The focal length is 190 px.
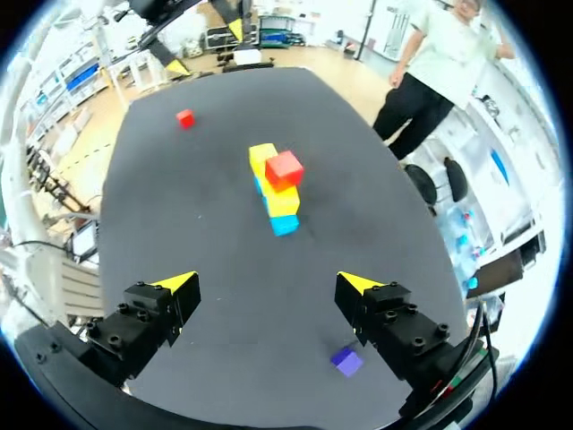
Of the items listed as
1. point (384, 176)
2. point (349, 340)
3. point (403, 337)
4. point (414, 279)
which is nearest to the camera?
point (403, 337)

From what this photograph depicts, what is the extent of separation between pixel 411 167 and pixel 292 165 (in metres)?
1.137

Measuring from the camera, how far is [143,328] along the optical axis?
0.144ft

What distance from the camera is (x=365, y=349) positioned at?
0.665 ft

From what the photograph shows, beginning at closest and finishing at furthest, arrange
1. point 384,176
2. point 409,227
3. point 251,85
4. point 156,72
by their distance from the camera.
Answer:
point 409,227
point 384,176
point 251,85
point 156,72

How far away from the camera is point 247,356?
0.195 meters

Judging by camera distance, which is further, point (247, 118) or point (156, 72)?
point (156, 72)

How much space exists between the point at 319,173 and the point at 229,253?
0.212 metres

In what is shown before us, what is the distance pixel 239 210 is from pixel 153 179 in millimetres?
187

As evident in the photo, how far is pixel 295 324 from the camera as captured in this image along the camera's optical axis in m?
0.222

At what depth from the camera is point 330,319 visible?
227 mm

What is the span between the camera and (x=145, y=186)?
0.300 meters

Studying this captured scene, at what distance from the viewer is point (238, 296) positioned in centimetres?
23.4

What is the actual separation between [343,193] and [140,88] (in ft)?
9.379

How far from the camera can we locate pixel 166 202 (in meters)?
0.289

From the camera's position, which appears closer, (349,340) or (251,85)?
(349,340)

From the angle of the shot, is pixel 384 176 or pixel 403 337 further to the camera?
pixel 384 176

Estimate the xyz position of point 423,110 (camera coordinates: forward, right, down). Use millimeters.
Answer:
(698, 828, -545)

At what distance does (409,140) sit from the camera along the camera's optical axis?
880mm

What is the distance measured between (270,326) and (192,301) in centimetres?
17.0

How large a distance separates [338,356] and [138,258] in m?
0.335

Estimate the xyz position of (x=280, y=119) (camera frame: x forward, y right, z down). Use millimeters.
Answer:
(406, 15, -207)

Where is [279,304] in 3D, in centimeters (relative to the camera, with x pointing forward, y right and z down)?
(23.4, 0.8, 13.0)
